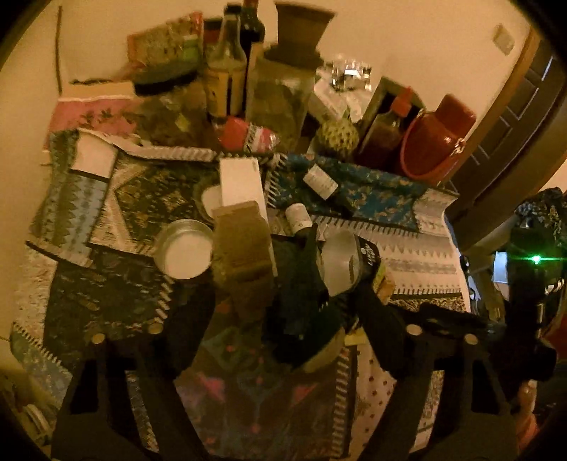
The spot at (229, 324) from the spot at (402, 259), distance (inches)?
10 in.

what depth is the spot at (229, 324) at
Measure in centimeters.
20 cm.

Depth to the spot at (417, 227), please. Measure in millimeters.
324 mm.

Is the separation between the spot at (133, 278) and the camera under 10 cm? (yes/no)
No.

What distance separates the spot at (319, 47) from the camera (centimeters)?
41 cm.

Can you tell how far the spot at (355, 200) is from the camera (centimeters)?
32 cm.

